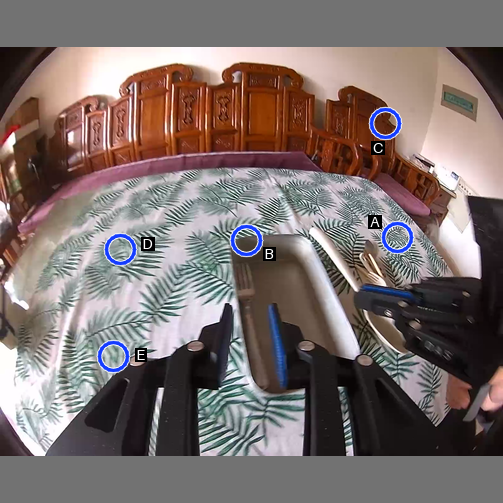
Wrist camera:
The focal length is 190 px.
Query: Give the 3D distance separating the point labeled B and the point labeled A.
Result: ~423 mm
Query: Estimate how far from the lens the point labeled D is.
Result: ~317 mm
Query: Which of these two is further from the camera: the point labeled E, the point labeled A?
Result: The point labeled A
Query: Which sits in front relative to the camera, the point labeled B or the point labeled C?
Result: The point labeled B
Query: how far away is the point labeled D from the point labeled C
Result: ~1849 mm
